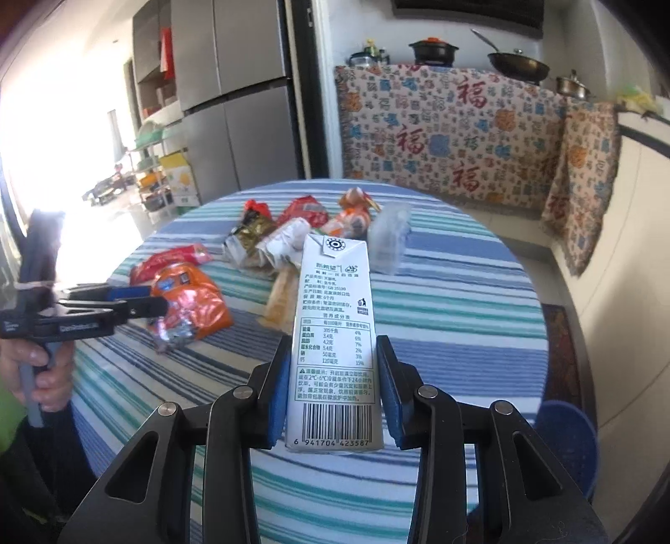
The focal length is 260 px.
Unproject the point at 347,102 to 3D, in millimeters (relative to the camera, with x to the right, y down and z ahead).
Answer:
(61, -678, 840)

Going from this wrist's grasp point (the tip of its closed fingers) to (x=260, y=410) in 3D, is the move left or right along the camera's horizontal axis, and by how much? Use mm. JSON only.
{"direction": "left", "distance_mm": 23}

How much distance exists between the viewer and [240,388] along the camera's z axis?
0.248ft

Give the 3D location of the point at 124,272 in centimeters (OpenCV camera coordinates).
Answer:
(-34.0, -0.8, 32.4)

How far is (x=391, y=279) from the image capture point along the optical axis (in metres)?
0.26

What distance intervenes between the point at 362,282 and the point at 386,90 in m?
0.95

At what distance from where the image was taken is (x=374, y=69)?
714 mm

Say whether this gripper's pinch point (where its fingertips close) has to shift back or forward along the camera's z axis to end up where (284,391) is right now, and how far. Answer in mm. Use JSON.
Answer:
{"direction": "back", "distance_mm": 42}

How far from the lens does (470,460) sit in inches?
4.61

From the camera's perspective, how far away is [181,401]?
16.3 centimetres

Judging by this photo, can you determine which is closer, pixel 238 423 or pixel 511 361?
pixel 238 423

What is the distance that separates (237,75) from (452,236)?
117.1 centimetres

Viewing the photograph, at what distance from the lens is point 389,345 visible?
10.6 centimetres

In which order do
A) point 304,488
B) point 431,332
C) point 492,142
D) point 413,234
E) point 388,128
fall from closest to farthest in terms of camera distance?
point 304,488 → point 431,332 → point 413,234 → point 492,142 → point 388,128

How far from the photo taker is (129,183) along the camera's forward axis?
2.98 m

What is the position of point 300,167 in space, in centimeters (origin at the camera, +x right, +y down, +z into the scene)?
(-13.3, -47.2, 104.3)

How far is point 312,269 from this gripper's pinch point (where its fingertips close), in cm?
4.2

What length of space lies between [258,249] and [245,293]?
4.8cm

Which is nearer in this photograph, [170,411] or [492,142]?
[170,411]

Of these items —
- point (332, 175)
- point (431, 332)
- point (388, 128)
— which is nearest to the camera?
point (431, 332)

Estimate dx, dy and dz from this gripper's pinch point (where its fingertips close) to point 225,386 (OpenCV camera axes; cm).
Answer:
(-8.4, 4.9, 4.7)

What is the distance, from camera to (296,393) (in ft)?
0.30

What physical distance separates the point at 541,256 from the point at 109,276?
1442 millimetres

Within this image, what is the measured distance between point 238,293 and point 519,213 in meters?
1.07

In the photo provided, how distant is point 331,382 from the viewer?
0.321ft

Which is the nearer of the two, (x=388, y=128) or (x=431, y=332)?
(x=431, y=332)

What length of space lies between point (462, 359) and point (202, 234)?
0.41 meters
